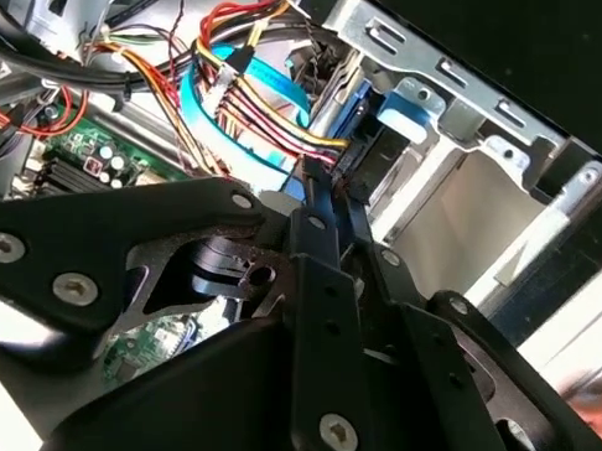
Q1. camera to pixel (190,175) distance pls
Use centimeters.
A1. 34.0 cm

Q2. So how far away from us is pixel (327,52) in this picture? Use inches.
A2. 11.0 in

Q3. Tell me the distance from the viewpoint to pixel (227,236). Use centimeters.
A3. 10.7 cm

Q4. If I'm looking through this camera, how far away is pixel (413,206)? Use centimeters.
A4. 34.3 cm

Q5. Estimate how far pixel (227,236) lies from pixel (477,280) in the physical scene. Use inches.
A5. 4.4 in

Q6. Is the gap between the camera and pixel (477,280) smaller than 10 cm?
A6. nope

